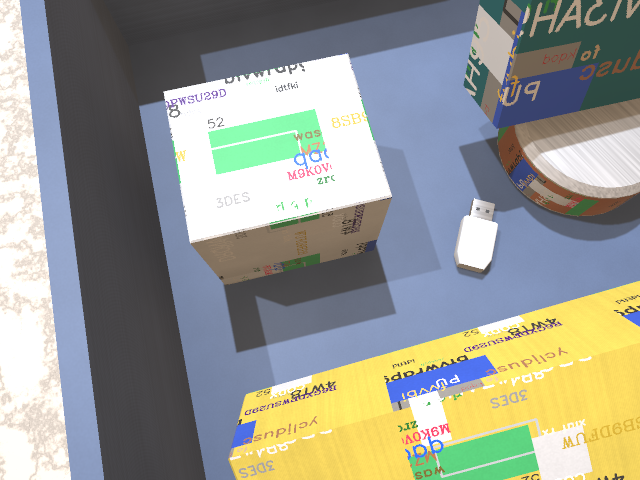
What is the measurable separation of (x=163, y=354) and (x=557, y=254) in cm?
21.2

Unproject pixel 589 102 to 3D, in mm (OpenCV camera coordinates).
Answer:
(131, -67, 249)

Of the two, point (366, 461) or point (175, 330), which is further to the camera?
point (175, 330)

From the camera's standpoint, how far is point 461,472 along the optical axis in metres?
0.157

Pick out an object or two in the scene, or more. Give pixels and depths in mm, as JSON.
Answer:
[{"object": "USB stick", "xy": [476, 237], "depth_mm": 275}]

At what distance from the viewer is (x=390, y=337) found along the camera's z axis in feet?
0.882

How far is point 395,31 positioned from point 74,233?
24.4cm

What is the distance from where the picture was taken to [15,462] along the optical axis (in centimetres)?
85.4

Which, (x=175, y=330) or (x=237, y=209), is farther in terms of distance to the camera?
(x=175, y=330)

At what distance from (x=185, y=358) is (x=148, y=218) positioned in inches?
2.95

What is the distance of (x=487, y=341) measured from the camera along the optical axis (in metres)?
0.175

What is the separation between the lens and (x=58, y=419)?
874mm

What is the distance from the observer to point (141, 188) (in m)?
0.266

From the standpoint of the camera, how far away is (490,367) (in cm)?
15.9

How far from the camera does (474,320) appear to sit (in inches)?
10.69

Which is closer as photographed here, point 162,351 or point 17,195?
point 162,351

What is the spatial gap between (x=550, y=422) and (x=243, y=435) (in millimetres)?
95

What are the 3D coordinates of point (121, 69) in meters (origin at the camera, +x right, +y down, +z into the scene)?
(-0.112, -0.096, 0.289)
